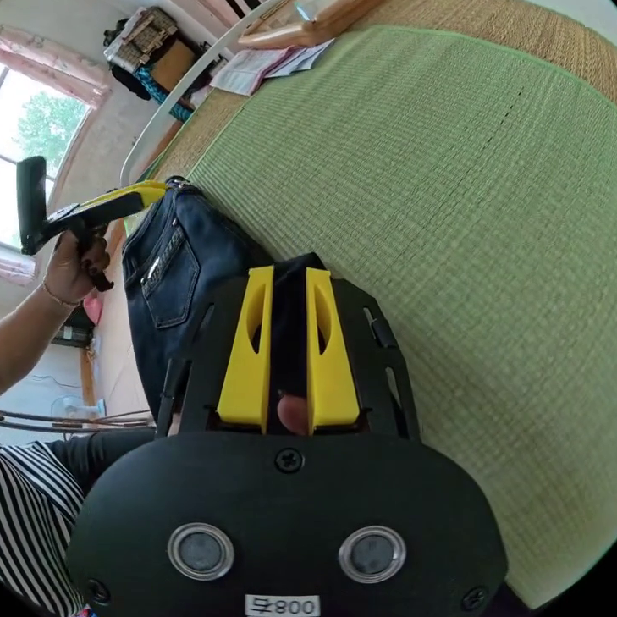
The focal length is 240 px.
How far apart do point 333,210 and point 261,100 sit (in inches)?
20.53

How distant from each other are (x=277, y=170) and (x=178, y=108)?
331.0 centimetres

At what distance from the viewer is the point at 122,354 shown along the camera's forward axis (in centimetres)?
266.9

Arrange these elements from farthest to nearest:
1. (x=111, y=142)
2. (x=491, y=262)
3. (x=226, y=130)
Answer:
1. (x=111, y=142)
2. (x=226, y=130)
3. (x=491, y=262)

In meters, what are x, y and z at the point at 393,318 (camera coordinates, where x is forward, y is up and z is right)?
(0.296, -0.014, 0.108)

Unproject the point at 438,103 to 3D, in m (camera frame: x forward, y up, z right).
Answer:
(0.275, 0.339, 0.236)

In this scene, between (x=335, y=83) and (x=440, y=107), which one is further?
(x=335, y=83)

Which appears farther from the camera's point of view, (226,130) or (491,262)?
(226,130)

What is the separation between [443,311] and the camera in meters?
0.27

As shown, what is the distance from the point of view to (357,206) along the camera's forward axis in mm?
339

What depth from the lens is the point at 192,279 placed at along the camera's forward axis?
16.63 inches

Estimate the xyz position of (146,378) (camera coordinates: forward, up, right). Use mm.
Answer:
(433, -162, -344)

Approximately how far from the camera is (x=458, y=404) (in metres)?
0.24

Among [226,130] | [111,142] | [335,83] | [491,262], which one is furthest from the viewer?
[111,142]

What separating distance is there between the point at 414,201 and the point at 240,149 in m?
0.48

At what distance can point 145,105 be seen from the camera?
2.24m

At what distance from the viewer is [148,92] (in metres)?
1.93

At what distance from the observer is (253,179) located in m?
0.47

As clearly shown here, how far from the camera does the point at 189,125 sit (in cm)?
75.2

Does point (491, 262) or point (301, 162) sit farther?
point (301, 162)

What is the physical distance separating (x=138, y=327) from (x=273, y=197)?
0.44m

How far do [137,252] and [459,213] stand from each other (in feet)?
2.50

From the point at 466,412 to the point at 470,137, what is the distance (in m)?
0.38
